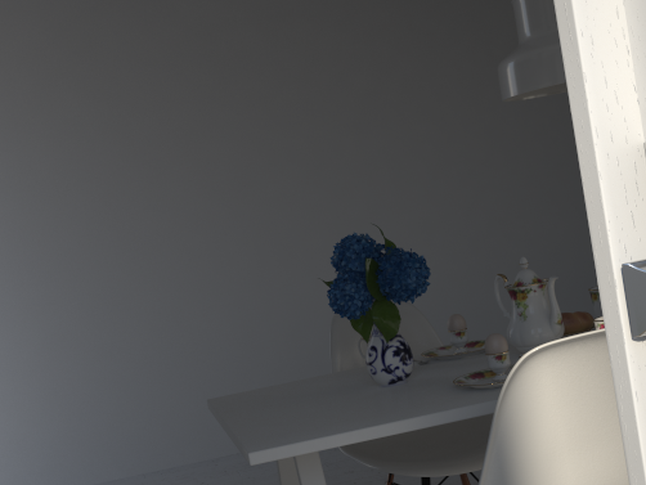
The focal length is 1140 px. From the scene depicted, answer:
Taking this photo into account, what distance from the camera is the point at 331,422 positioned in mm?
2297

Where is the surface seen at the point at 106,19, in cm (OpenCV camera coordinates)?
(-102, -104, 542)

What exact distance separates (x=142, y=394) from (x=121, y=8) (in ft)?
5.99

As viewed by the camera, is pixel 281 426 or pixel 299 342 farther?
pixel 299 342

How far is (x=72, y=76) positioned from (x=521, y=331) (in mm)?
3333

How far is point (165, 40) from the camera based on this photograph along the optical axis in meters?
5.47

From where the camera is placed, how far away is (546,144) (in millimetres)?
5834

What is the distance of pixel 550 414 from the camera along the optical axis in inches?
78.3

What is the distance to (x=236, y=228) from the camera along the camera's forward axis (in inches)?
218

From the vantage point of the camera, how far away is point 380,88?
567 centimetres

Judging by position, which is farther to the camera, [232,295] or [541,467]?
[232,295]

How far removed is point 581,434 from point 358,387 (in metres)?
0.76

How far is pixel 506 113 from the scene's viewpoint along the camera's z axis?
579cm

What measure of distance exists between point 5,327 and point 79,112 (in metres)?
1.07

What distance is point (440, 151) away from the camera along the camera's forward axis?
226 inches

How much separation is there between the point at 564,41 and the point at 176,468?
5.21m

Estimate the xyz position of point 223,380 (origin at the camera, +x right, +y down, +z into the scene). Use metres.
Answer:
(-0.48, 0.67, 5.51)

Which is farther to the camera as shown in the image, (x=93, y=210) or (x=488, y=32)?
(x=488, y=32)

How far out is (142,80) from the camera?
545 centimetres

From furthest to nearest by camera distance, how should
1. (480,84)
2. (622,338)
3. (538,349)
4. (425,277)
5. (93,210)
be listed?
1. (480,84)
2. (93,210)
3. (425,277)
4. (538,349)
5. (622,338)

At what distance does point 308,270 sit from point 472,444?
8.64 feet

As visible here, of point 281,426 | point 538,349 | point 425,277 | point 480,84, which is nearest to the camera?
point 538,349

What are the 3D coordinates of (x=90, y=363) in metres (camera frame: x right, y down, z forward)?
(-1.11, 0.58, 5.38)
